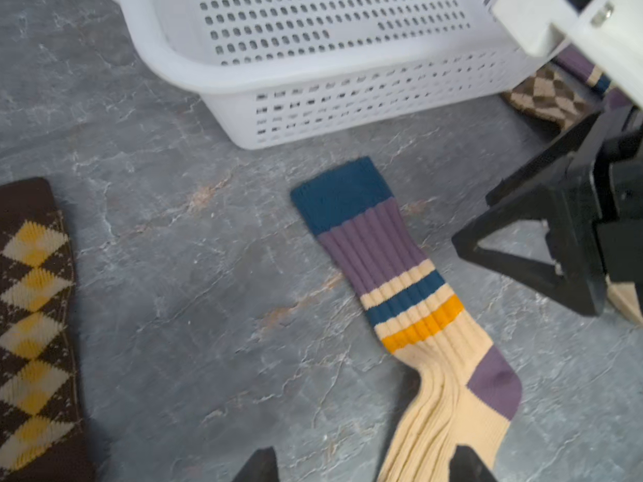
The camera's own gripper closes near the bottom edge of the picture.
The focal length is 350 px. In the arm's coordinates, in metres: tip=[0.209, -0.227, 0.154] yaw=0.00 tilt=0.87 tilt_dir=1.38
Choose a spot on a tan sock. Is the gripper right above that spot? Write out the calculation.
Tan sock: at (463, 408)
Where the gripper would land: (308, 440)
Offset right in the picture ≈ 0.103 m
Offset up in the picture ≈ 0.019 m
Picture right, in the arm's axes = (cos(yaw), sin(yaw)) = (cos(0.00), sin(0.00)) = (1.000, 0.000)
Picture up, in the arm's axes = (-sin(yaw), cos(yaw)) = (0.000, 1.000)
Move = offset right × picture right + offset up × picture up = 0.103 × (1.000, 0.000) + 0.019 × (0.000, 1.000) = (0.103, 0.019) m
Goal = tip + move = (0.209, -0.227) + (0.103, 0.019) = (0.312, -0.208) m
Distance to move = √(0.103² + 0.019²) = 0.105 m
Lined up (within 0.02 m)? 0.105 ≥ 0.02, so no
